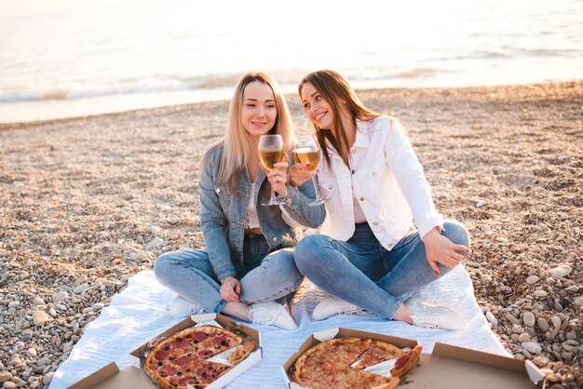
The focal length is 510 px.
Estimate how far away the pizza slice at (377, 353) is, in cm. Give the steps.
Endpoints: (352, 365), (402, 349)
Physical span ≈ 28.2 cm
Span in pixels = sqrt((402 - 352)^2 + (365 - 349)^2) = 52 px
Distance = focal length * physical span / span in pixels = 510 * 28.2 / 52 = 276.6 cm
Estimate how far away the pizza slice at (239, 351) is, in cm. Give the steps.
Endpoints: (228, 362), (254, 343)
Physical span ≈ 18.6 cm
Span in pixels = sqrt((254 - 228)^2 + (362 - 343)^2) = 32 px
Distance = focal length * physical span / span in pixels = 510 * 18.6 / 32 = 296.4 cm
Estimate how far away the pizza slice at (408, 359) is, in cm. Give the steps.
Endpoints: (421, 345), (392, 376)
Physical span ≈ 21.5 cm
Span in pixels = sqrt((421 - 392)^2 + (376 - 345)^2) = 42 px
Distance = focal length * physical span / span in pixels = 510 * 21.5 / 42 = 261.1 cm
